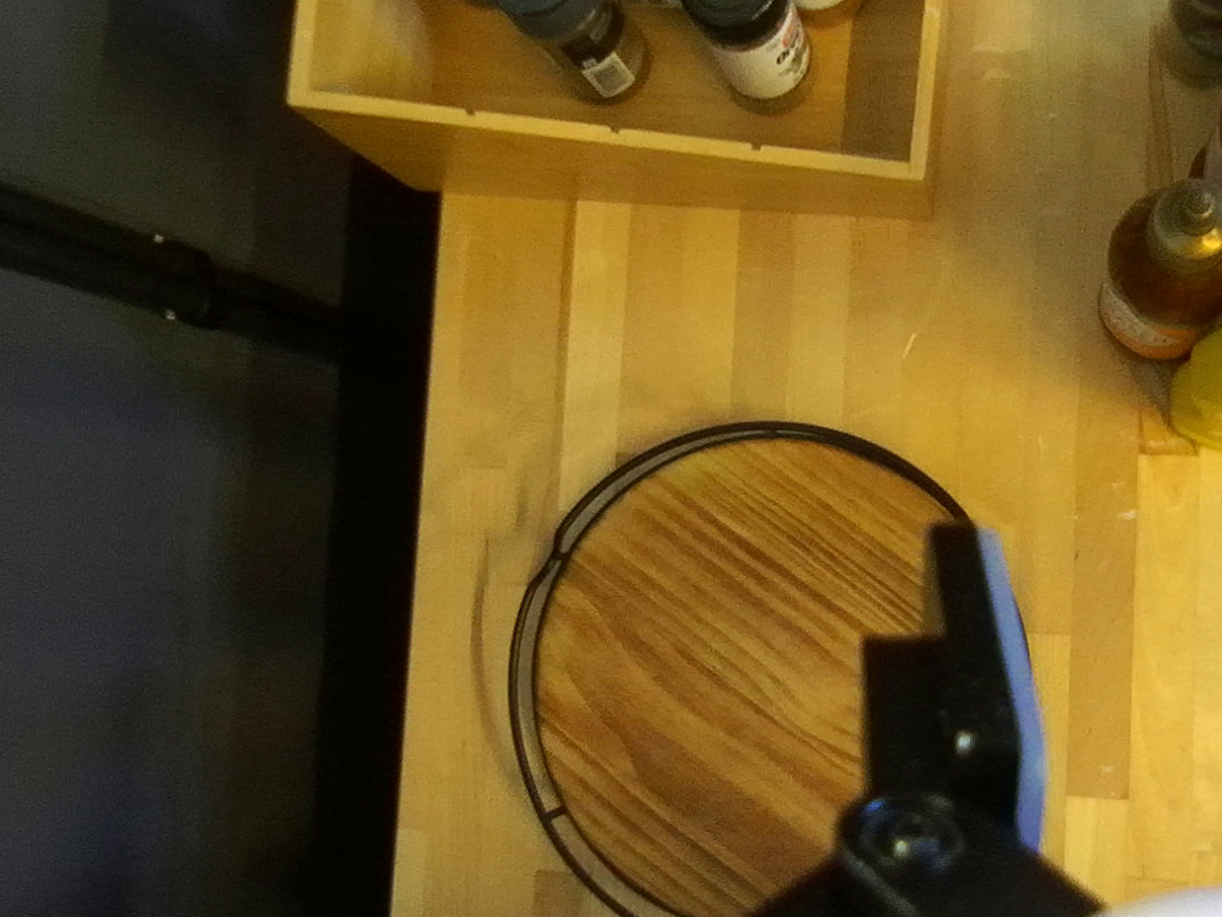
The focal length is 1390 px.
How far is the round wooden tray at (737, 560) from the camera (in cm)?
65.2
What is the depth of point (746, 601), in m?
0.65
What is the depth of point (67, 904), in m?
0.68
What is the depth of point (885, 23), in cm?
68.2
